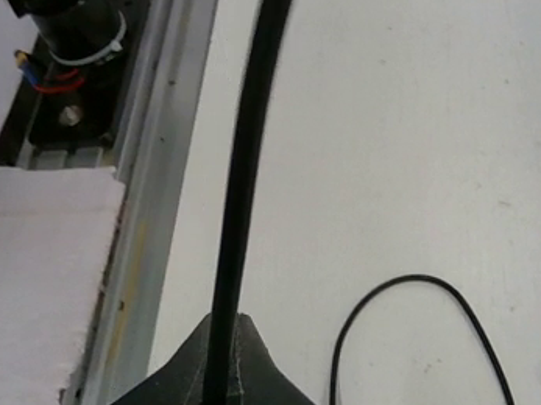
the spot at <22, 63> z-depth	48.1 centimetres
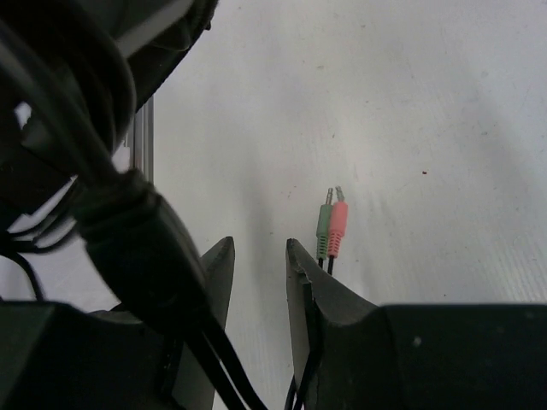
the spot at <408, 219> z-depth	20.8 centimetres
